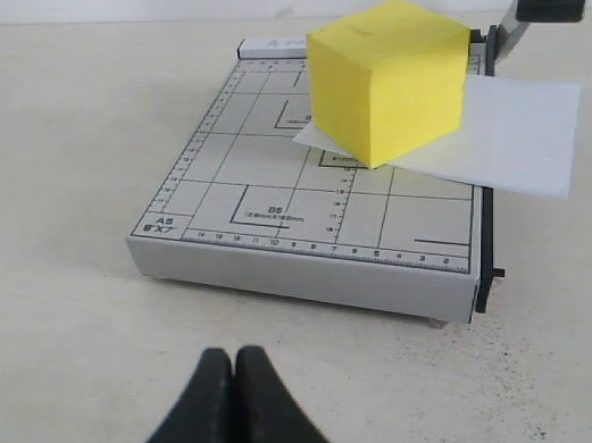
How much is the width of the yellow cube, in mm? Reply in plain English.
The true width of the yellow cube is 92 millimetres.

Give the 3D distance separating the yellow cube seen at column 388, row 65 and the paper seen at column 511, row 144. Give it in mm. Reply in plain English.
The yellow cube seen at column 388, row 65 and the paper seen at column 511, row 144 sit about 89 millimetres from each other.

